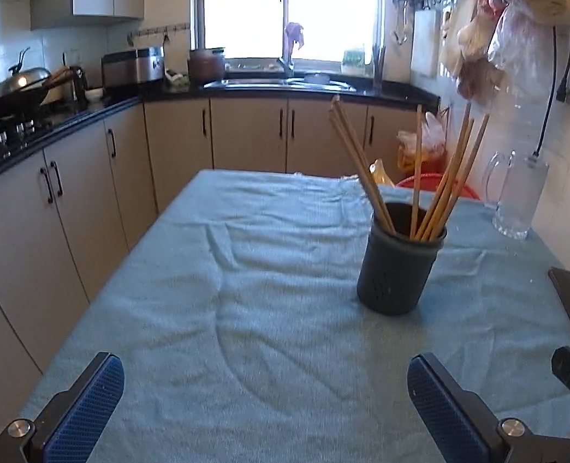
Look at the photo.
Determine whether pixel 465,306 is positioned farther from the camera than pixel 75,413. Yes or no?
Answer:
Yes
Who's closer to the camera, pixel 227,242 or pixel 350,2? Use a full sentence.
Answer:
Of pixel 227,242 and pixel 350,2, the lower depth value goes to pixel 227,242.
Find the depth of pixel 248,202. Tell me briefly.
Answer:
Measured from the camera, pixel 248,202 is 56.1 centimetres away.
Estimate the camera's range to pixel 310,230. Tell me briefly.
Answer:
The camera depth at pixel 310,230 is 49.3 centimetres.
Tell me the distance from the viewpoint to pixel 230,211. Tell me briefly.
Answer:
The distance between the lens and pixel 230,211 is 53.2 centimetres.
